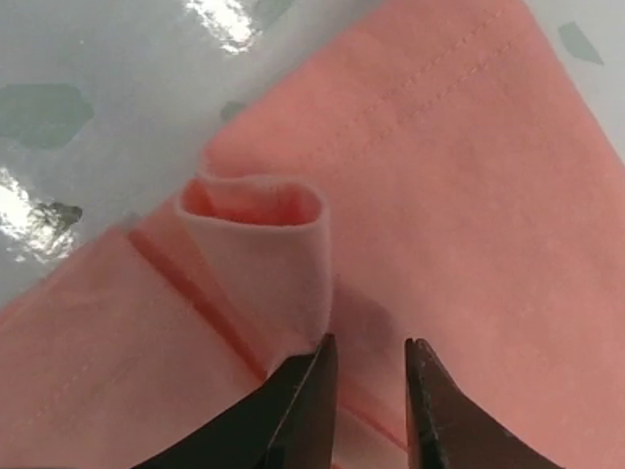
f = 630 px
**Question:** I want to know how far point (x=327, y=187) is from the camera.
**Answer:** Approx. 14.8 centimetres

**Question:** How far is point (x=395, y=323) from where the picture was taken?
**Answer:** Approx. 15.6 centimetres

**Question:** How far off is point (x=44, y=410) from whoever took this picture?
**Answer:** Approx. 14.9 centimetres

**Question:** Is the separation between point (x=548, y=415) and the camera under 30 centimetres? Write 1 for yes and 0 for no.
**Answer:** 1

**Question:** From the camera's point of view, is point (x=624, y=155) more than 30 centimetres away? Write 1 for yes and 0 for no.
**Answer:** 0

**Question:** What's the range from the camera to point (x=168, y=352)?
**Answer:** Approx. 15.1 centimetres

